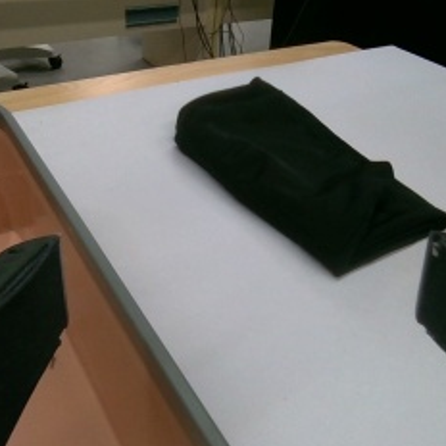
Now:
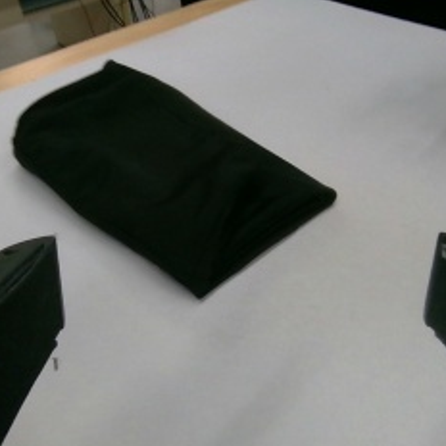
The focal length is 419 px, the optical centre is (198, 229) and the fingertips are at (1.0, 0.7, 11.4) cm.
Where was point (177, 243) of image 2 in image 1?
[326, 228]
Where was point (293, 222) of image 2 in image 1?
[416, 234]
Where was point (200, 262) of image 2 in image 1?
[347, 246]
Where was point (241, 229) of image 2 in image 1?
[376, 229]
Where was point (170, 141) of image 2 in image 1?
[310, 151]
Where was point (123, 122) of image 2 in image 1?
[270, 128]
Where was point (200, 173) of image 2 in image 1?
[343, 179]
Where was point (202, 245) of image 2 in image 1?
[349, 233]
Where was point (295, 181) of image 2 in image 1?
[417, 202]
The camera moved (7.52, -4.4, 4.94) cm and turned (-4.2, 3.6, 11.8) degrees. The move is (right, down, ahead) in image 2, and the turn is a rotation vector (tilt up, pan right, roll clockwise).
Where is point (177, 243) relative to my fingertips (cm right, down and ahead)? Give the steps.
Match in image 1: (326, 228)
Lens distortion: small
With the camera's turn undone = (326, 228) rotated by (4.2, -3.6, -11.8) degrees = (292, 174)
Disparity in x = 292 - 177 = 115 px
Pixels from centre = 292 - 198 = 94 px
Depth = (focal length * move right - pixels from centre * move ahead) / disparity = (419 * 7.52 - 94 * 4.94) / 115 = (3150.88 - 464.36) / 115 = 2686.52 / 115 = 23.4 cm
Right of the camera = (x - centre x) * depth / focal length = (177 - 198) * 23.4 / 419 = -1.2 cm
Down from the camera = (y - centre y) * depth / focal length = (243 - 229) * 23.4 / 419 = 0.8 cm
Offset = (right, down, depth) - fingertips = (-1.2, 0.8, 23.4) - (1.0, 0.7, 11.4) = (-2.2, 0.1, 12.0) cm
Is that point where the fingertips would close? no
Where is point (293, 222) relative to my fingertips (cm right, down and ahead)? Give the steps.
Match in image 1: (416, 234)
Lens distortion: small
With the camera's turn undone = (416, 234) rotated by (4.2, -3.6, -11.8) degrees = (378, 163)
Disparity in x = 378 - 293 = 85 px
Pixels from centre = 378 - 198 = 180 px
Depth = (focal length * move right - pixels from centre * move ahead) / disparity = (419 * 7.52 - 180 * 4.94) / 85 = (3150.88 - 889.2) / 85 = 2261.68 / 85 = 26.6 cm
Right of the camera = (x - centre x) * depth / focal length = (293 - 198) * 26.6 / 419 = 6.0 cm
Down from the camera = (y - centre y) * depth / focal length = (222 - 229) * 26.6 / 419 = -0.4 cm
Offset = (right, down, depth) - fingertips = (6.0, -0.4, 26.6) - (1.0, 0.7, 11.4) = (5.0, -1.1, 15.2) cm
Is that point where the fingertips would close? no
